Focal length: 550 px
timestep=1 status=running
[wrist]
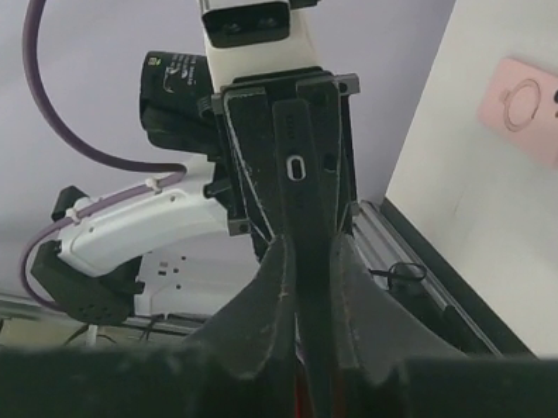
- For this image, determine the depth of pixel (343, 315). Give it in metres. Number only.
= 0.089
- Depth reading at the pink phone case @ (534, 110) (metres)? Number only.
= 0.533
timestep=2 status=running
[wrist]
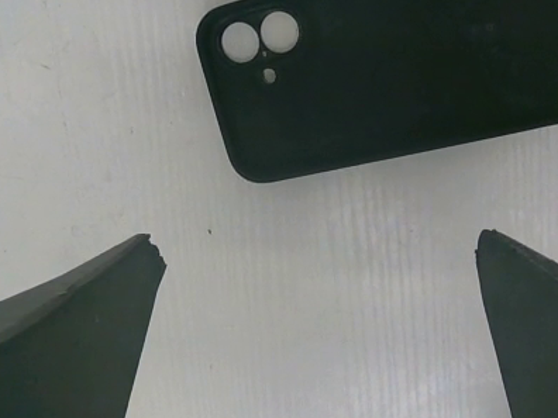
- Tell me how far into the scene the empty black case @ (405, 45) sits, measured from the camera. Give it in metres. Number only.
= 0.211
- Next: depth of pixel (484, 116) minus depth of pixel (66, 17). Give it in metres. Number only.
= -0.034
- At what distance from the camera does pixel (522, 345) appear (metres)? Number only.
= 0.114
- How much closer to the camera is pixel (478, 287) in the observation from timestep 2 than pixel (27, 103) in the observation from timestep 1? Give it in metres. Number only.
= 0.567
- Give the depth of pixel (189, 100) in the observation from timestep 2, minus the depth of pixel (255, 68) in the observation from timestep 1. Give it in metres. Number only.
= -0.050
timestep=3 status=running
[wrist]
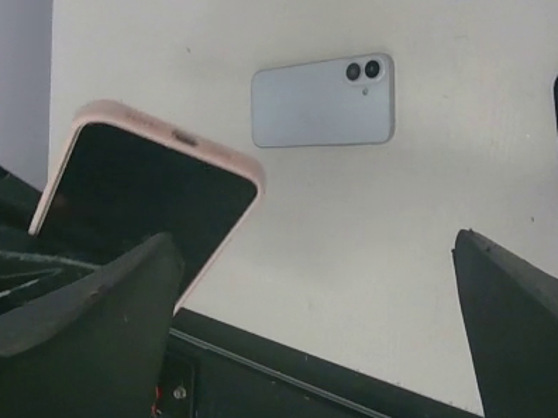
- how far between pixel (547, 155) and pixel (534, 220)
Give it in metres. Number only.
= 0.043
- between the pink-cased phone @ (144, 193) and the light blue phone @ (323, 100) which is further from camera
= light blue phone
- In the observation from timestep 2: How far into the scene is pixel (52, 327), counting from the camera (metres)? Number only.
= 0.097
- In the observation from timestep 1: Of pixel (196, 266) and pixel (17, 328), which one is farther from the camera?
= pixel (17, 328)
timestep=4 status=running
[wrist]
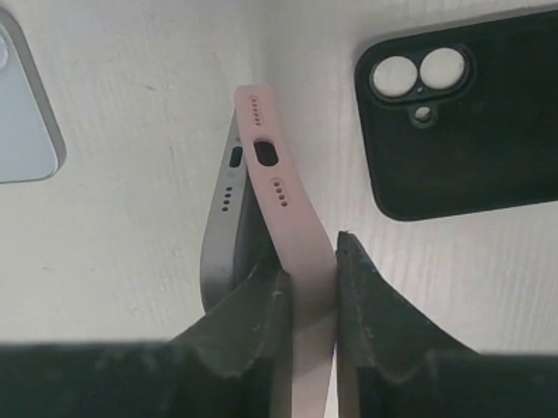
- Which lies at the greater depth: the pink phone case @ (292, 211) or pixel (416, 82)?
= pixel (416, 82)
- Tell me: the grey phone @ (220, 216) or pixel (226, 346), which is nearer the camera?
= pixel (226, 346)
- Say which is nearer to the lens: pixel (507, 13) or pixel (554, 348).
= pixel (507, 13)
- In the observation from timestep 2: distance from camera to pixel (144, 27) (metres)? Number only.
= 0.238
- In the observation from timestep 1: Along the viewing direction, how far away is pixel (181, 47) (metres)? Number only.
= 0.809
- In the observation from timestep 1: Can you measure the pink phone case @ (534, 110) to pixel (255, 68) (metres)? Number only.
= 0.363
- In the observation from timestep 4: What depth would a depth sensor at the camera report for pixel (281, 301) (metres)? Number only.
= 0.097
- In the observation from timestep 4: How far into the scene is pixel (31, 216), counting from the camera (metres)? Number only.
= 0.250
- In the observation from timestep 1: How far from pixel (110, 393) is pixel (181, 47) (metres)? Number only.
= 0.825
